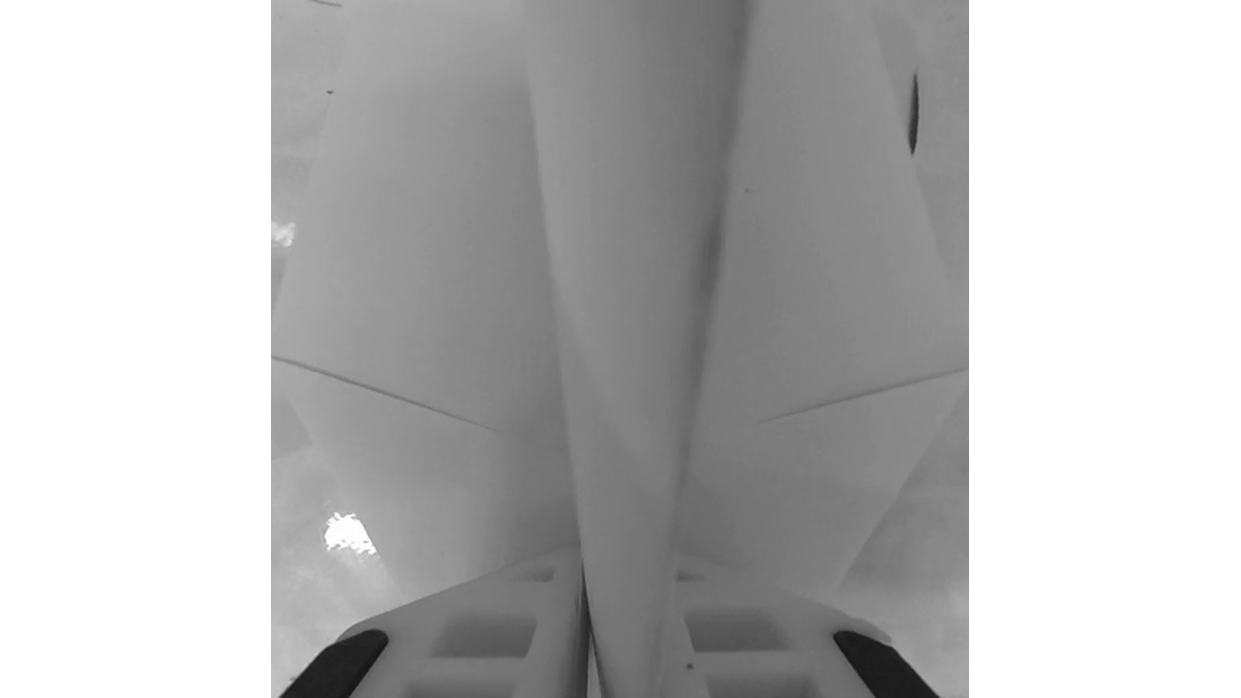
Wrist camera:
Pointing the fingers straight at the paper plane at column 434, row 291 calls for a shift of 3 cm left and 4 cm up.
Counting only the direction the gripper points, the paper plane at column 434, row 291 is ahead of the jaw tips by 1 cm.
